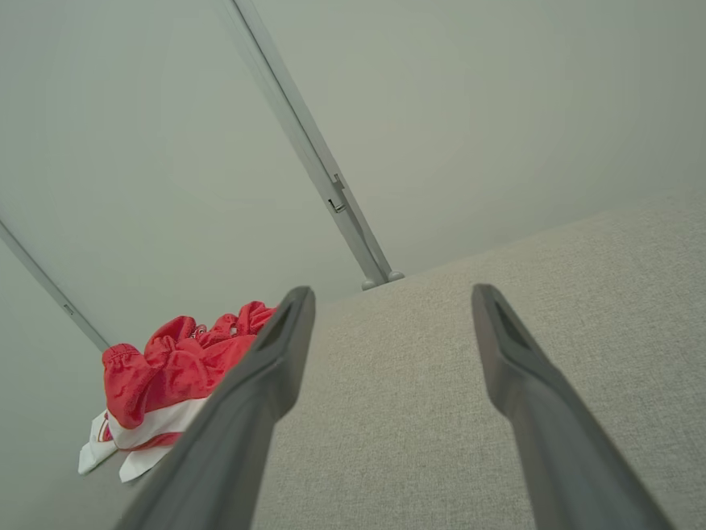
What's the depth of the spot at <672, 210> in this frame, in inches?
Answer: 14.9
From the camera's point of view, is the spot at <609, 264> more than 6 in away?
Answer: Yes.
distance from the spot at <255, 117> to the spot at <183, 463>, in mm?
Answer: 830
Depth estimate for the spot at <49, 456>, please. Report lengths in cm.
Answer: 112.5
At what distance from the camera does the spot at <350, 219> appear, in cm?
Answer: 85.7
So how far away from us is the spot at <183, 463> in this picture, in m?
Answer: 0.065
